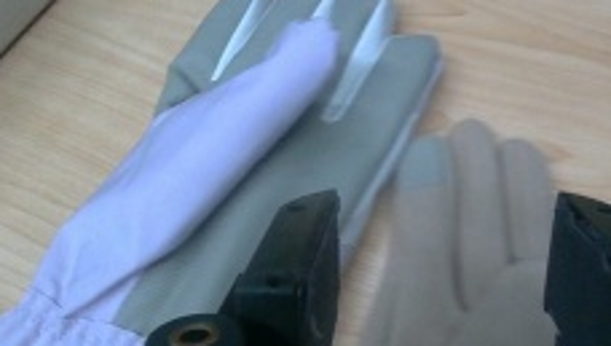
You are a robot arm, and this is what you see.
> Depth-wise, how much farther is the spot at pixel column 239, row 6 than the spot at pixel column 464, row 221?
Depth difference is 74 mm.
> Relative to the spot at pixel column 341, row 73, how far back does the spot at pixel column 92, row 25 sit?
Depth difference is 87 mm.
> Give the depth of the spot at pixel column 486, row 325 relative to the camera.
Looks like 172 mm.
> how far apart the spot at pixel column 159, row 291 and the spot at pixel column 239, row 6
My estimate is 138 mm.
> What is the distance between the camera and the spot at pixel column 159, row 291?
Close to 204 mm.
> Is the spot at pixel column 609, row 122 nearer than 500 mm to the camera or not?
Yes
